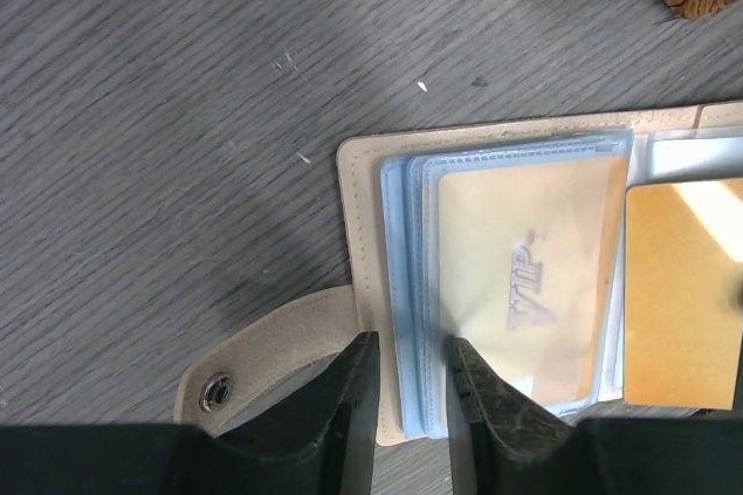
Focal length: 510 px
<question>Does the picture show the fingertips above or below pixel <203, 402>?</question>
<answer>In the picture, the fingertips are above pixel <203, 402>.</answer>
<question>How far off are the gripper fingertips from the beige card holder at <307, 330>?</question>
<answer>0.030 metres, roughly.</answer>
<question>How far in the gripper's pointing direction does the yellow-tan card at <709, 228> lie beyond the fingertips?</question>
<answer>Roughly 0.022 metres ahead of the tips.</answer>
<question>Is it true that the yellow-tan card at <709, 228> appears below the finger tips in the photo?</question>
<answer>Nope.</answer>
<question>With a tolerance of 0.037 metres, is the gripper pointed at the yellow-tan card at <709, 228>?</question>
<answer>nope</answer>
